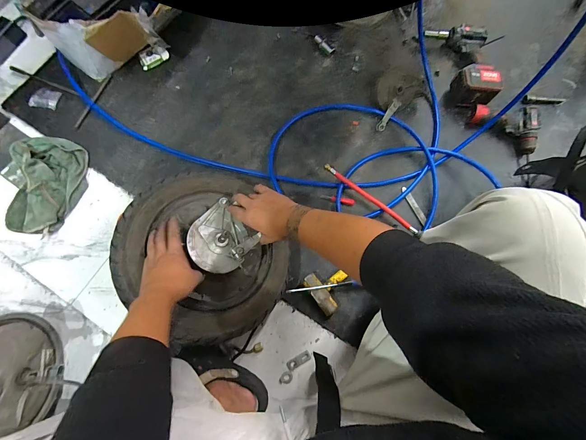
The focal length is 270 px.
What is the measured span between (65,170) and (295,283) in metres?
0.728

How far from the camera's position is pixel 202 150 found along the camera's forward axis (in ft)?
2.639

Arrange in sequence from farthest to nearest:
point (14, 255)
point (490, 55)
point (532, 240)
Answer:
point (490, 55) > point (14, 255) > point (532, 240)

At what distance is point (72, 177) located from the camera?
76.7 centimetres

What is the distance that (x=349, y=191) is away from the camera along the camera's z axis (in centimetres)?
78.4

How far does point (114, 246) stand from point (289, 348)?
1.571ft

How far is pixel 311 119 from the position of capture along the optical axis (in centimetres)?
83.9

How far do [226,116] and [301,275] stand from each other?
1.720ft

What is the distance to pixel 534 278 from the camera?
27.4cm

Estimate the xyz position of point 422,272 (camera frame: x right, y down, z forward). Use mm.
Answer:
(120, 48, 251)

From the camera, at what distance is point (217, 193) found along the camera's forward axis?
2.167 ft

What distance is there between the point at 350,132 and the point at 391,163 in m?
0.158

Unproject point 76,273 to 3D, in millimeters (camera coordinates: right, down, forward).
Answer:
(-577, 143, 727)

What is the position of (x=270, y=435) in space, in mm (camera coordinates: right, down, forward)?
(-32, 304, 385)

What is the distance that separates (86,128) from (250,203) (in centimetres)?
65.5

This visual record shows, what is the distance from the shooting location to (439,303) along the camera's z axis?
229 millimetres

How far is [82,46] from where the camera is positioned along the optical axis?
75.3cm

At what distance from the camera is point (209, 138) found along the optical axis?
81.3 centimetres

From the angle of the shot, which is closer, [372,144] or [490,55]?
[372,144]

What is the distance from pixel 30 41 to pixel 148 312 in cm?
103.4

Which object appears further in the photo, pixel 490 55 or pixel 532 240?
pixel 490 55

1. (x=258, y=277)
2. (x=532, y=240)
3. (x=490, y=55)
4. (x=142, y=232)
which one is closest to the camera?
(x=532, y=240)
